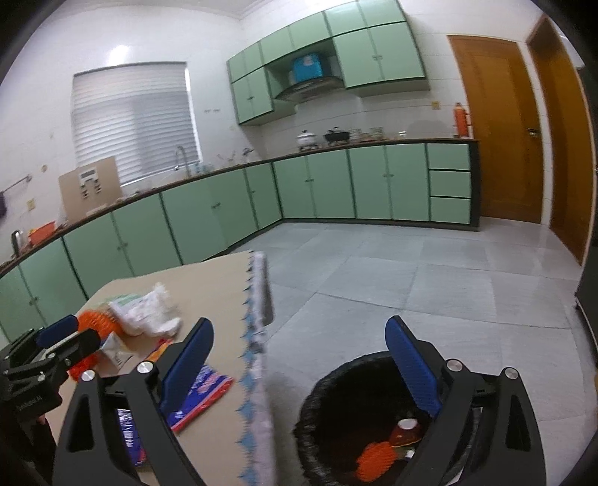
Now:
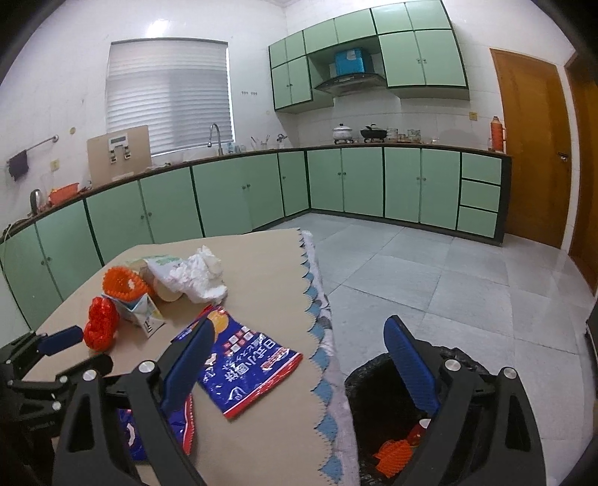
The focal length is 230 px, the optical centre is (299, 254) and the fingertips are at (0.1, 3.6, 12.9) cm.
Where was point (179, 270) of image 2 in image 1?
[135, 309]
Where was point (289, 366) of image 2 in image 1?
[221, 389]
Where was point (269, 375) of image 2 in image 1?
[204, 397]
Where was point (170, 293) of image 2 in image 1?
[133, 329]
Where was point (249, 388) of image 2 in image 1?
[189, 408]
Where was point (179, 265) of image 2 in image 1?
[135, 304]
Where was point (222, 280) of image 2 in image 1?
[179, 312]
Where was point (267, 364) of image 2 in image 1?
[203, 388]
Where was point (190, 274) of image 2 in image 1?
[143, 313]
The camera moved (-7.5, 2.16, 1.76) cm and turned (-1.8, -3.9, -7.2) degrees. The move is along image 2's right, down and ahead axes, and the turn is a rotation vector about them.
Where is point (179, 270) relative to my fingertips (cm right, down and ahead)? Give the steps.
Match in image 1: (135, 309)
Lens distortion: too large to triangulate
Depth ≈ 26.0 cm
Right of the camera ≈ -15.1 cm
Down from the camera ≈ 2.0 cm
From the fingertips = (right, down, depth) - fingertips = (-15.1, 2.0, 26.0) - (0.1, 3.6, 12.9) = (-15.2, -1.6, 13.1) cm
Would the fingertips close on that exact spot? no
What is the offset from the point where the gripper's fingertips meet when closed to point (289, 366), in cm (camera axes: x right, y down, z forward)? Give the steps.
Match in image 1: (221, 389)
Lens distortion: too large to triangulate
Depth ≈ 18.6 cm
Right of the camera ≈ -0.9 cm
Down from the camera ≈ 9.9 cm
From the fingertips = (right, down, depth) - fingertips = (-0.9, 9.9, 18.6) - (0.1, 3.6, 12.9) = (-1.0, 6.3, 5.7) cm
Would the fingertips close on that exact spot? no
